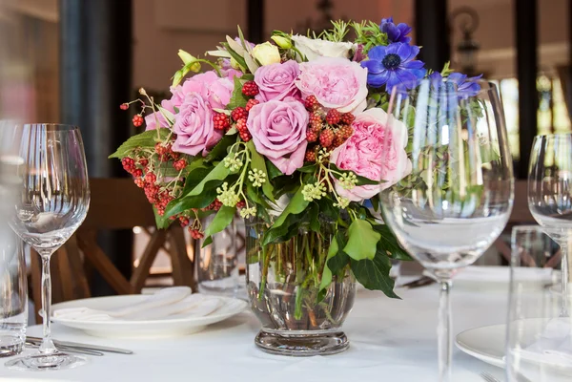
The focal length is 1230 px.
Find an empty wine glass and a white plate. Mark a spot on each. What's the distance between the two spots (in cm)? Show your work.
Empty wine glass: pixel (50, 214), depth: about 130.6 cm
White plate: pixel (143, 325), depth: about 141.1 cm
Difference across the image: about 15.5 cm
Depth difference = 141.1 - 130.6 = 10.5 cm
Distance = sqrt(difference across the image^2 + depth difference^2) = sqrt(15.5^2 + 10.5^2) = 18.7 cm
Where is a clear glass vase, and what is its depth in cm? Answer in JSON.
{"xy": [296, 292], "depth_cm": 134.8}
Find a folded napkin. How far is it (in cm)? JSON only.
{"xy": [151, 307], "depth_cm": 150.3}
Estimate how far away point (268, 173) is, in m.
1.309
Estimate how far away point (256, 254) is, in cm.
138.0
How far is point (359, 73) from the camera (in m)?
1.308
